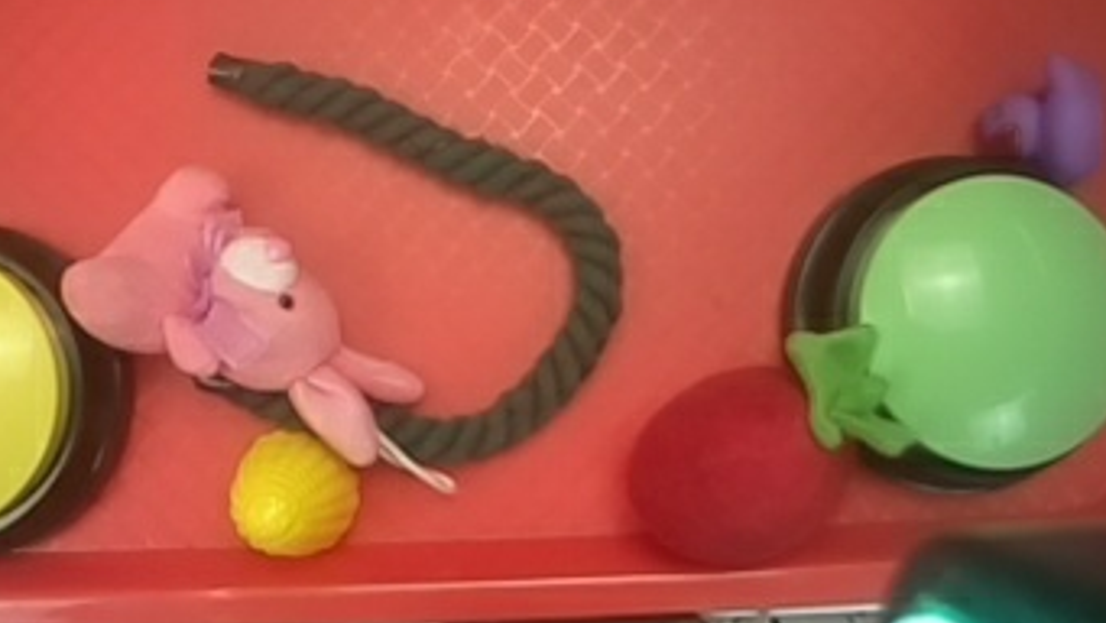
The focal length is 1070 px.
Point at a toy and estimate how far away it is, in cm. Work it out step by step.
Pixel: (293, 498)
Edges: (231, 494), (358, 494)
Size in pixels = 358 − 231 = 127 px
Actual size ≈ 3.1 cm
Depth = focal length × actual size ÷ size in pixels = 1070 × 3.1 ÷ 127 = 26.1 cm
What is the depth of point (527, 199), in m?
0.283
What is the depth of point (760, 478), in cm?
25.2
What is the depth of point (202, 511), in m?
0.283
